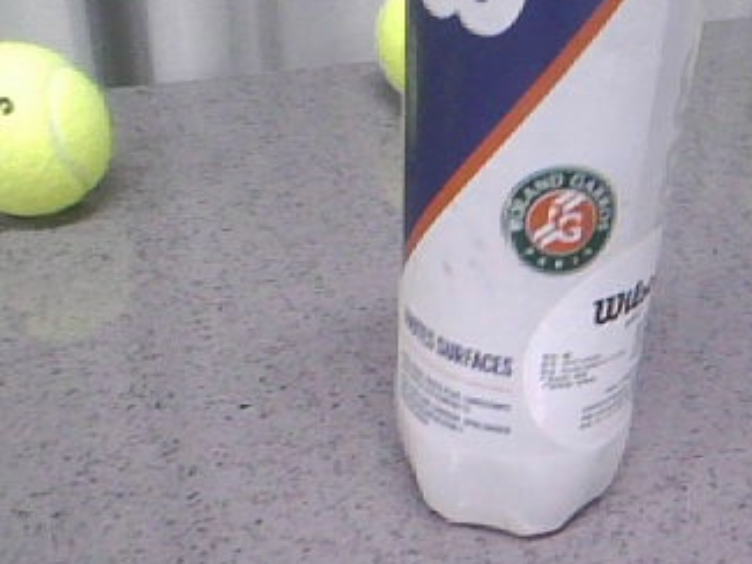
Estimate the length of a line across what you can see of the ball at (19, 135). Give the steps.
Actual span ≈ 6.7 cm
Endpoints: (19, 42), (19, 216)
Apparent span = 216 − 42 = 174 px
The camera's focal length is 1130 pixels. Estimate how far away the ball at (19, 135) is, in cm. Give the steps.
Depth = focal length × actual span / apparent span = 1130 × 6.7 / 174 = 43.5 cm
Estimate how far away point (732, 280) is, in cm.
48.0
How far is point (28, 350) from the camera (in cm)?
40.6
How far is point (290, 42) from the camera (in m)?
0.638
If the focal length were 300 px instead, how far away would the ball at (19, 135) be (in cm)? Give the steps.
Depth = focal length × actual span / apparent span = 300 × 6.7 / 174 = 11.6 cm
